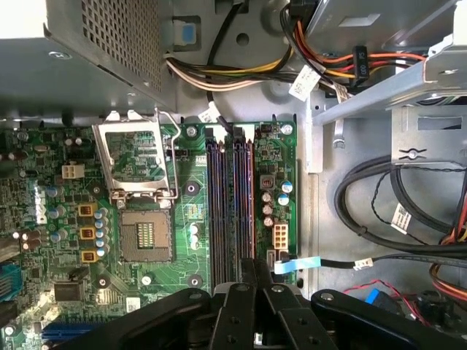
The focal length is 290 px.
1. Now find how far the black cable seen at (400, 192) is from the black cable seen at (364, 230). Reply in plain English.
A straight line from the black cable seen at (364, 230) to the black cable seen at (400, 192) would be 39 millimetres long.
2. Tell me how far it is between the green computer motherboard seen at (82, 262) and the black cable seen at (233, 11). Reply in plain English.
Straight-line distance, the green computer motherboard seen at (82, 262) to the black cable seen at (233, 11): 230 millimetres.
